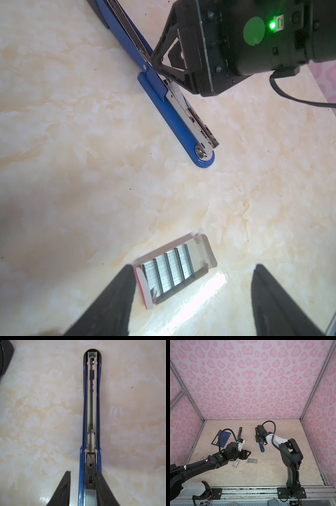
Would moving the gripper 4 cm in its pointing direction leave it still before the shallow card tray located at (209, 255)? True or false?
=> True.
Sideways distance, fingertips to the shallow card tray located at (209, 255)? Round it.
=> 2 cm to the right.
